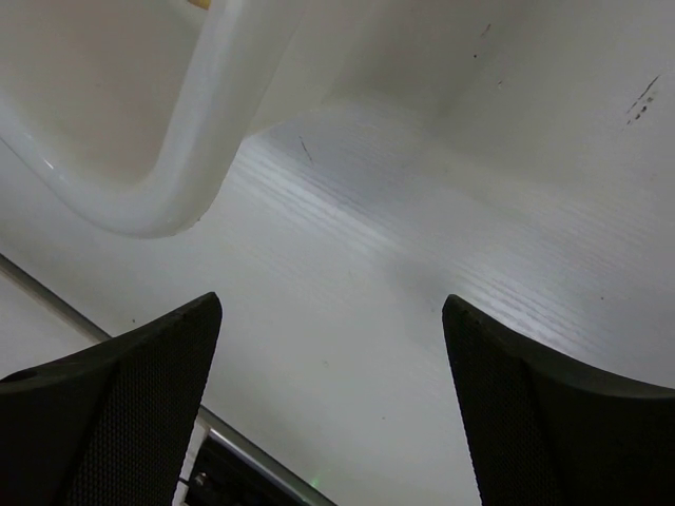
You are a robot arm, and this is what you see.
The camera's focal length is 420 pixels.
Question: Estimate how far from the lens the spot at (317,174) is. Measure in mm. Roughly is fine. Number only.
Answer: 239

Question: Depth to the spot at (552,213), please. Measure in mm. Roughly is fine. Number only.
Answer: 196

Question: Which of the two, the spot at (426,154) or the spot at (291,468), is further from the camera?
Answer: spot at (291,468)

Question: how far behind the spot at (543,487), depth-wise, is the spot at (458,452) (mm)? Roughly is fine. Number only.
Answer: 191

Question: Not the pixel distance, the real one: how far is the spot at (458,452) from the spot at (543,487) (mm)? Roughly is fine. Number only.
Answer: 213

